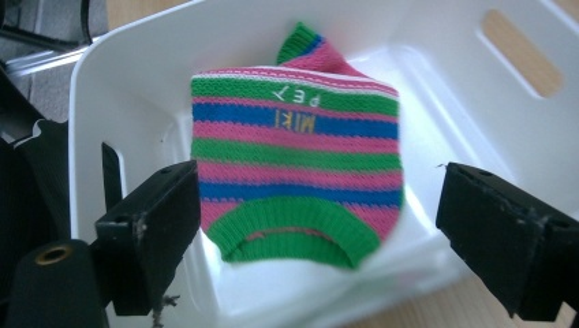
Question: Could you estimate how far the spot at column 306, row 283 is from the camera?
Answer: 20.8 centimetres

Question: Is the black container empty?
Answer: The container is white, and it is not empty.

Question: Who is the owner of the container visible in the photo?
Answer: The photo cannot show that.

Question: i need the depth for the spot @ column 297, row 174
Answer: 22.6 centimetres

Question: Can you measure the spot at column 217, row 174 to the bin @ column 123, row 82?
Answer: 9.5 centimetres

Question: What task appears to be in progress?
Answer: Apparently picking up or placing a striped knitted garment.

